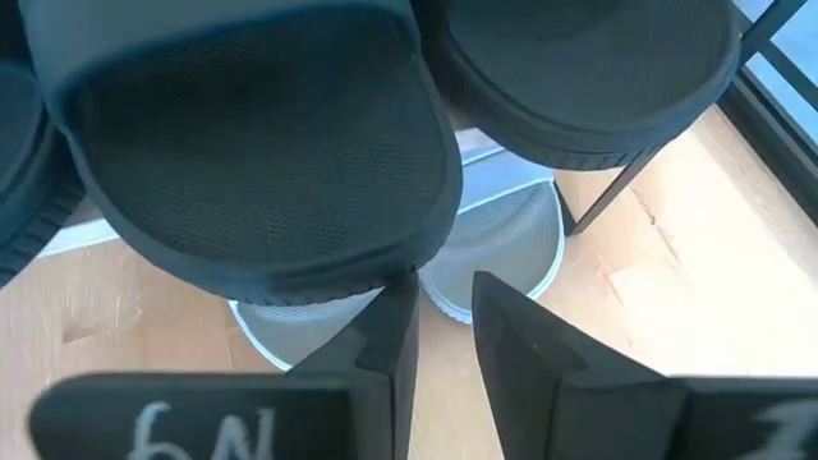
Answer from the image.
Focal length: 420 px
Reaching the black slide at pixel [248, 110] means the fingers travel 0.04 metres left, 0.05 metres up and 0.00 metres back.
